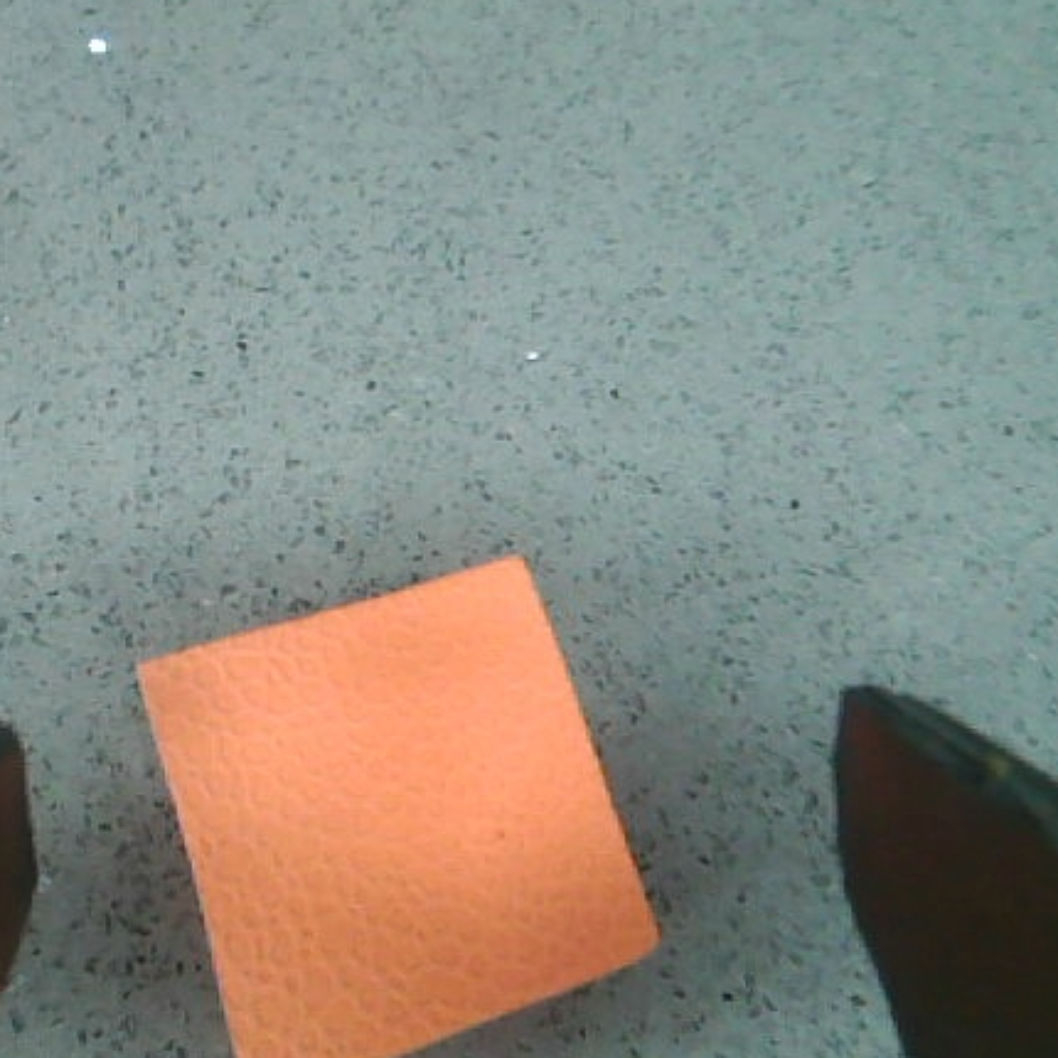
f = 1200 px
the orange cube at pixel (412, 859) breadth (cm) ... 5.8
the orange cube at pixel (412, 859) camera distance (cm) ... 16.6
